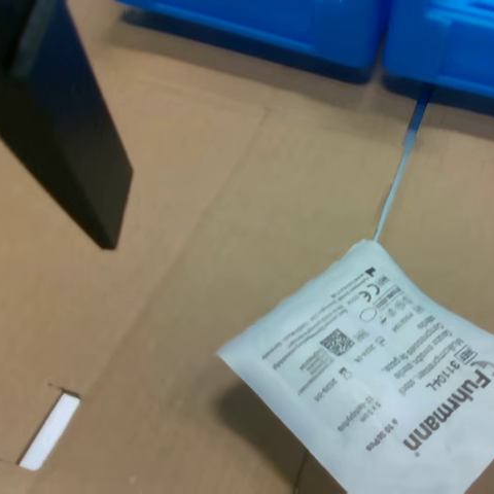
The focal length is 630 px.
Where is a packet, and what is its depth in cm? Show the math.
Location: (390, 375)
Edge pixels: (298, 292), (487, 467)
Size in pixels = √((487 − 298)² + (467 − 292)²) = 258 px
Physical size ≈ 8.0 cm
Depth = focal length × physical size ÷ size in pixels = 630 × 8.0 ÷ 258 = 19.5 cm
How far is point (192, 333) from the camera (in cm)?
23.5
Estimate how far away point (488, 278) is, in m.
0.27
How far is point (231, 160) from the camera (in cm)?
29.8
